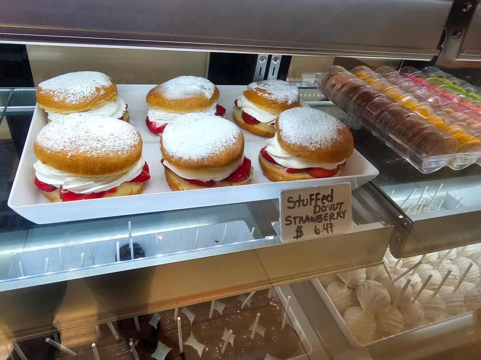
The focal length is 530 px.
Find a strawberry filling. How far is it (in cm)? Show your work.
Position in the image: (231, 177)
Edges: (166, 168), (249, 172)
Span in the image = √((249 − 166)² + (172 − 168)²) = 83 px
True span ≈ 8.7 cm
Distance from the camera = focal length × true span / span in the image = 530 × 8.7 / 83 = 55.6 cm
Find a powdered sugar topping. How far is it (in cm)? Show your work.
Position in the image: (89, 136)
Edges: (37, 135), (140, 137)
Span in the image = √((140 − 37)² + (137 − 135)²) = 103 px
True span ≈ 9.8 cm
Distance from the camera = focal length × true span / span in the image = 530 × 9.8 / 103 = 50.4 cm
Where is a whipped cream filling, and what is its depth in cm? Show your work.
Position in the image: (84, 180)
Edges: (37, 177), (140, 173)
Span in the image = √((140 − 37)² + (177 − 173)²) = 103 px
True span ≈ 9.6 cm
Distance from the camera = focal length × true span / span in the image = 530 × 9.6 / 103 = 49.4 cm
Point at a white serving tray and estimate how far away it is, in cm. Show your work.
Position in the image: (158, 183)
Edges: (14, 183), (372, 165)
Span in the image = √((372 − 14)² + (183 − 165)²) = 358 px
True span ≈ 35.5 cm
Distance from the camera = focal length × true span / span in the image = 530 × 35.5 / 358 = 52.6 cm
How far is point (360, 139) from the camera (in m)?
0.658
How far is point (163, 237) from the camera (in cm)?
46.8
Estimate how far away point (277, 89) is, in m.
0.670
